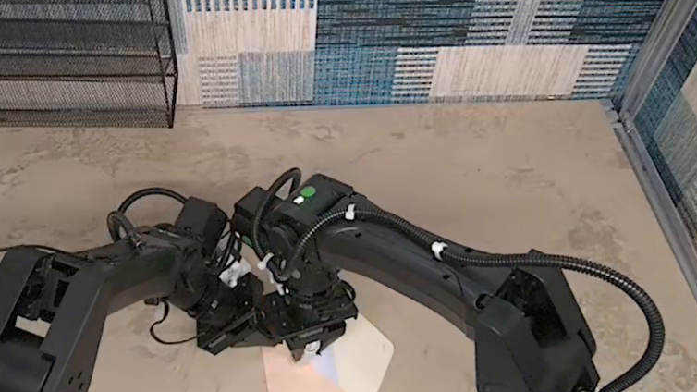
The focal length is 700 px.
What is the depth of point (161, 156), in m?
1.161
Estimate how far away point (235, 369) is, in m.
0.936
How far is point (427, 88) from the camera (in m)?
1.247
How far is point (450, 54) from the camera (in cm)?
119.1
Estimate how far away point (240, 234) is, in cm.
78.9
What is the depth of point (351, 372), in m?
0.927
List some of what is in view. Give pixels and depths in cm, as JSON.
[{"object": "black wire shelf rack", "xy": [29, 20], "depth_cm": 111.4}]
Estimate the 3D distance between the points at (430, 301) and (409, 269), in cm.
3.5
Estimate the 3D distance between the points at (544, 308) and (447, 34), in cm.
66.0
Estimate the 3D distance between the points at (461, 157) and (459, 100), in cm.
14.9
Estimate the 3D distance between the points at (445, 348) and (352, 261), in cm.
37.7
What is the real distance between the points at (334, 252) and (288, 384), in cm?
32.2
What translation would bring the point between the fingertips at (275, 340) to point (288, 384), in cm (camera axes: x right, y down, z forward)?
1.8, 4.9, -3.2
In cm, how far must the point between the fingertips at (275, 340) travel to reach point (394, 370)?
16.2
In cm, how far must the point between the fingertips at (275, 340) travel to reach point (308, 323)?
16.6
